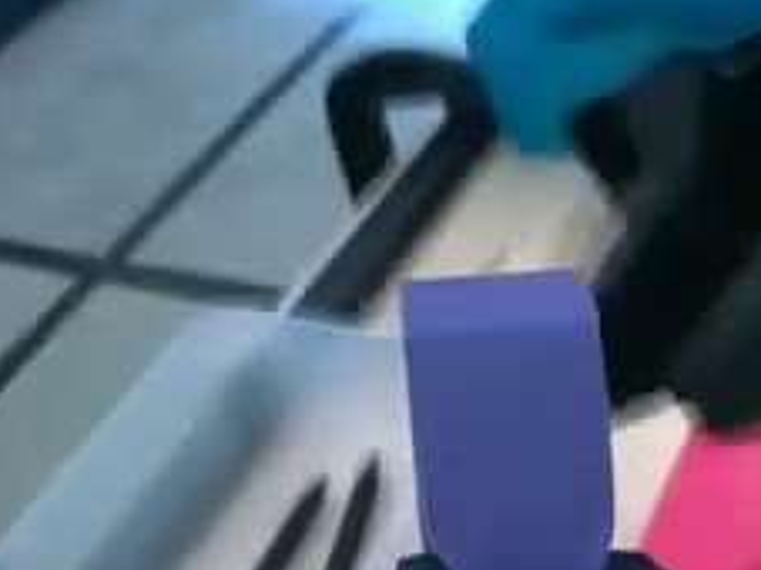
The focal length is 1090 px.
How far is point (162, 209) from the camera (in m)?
2.261
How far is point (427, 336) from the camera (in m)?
0.108
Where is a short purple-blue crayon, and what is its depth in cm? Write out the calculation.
Location: (507, 440)
Endpoints: (425, 533), (612, 517)
Span in pixels = √((612 - 425)² + (533 - 517)²) = 188 px
Physical span ≈ 1.8 cm
Depth = focal length · physical span / span in pixels = 1090 · 1.8 / 188 = 10.4 cm
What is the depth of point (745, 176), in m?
0.203
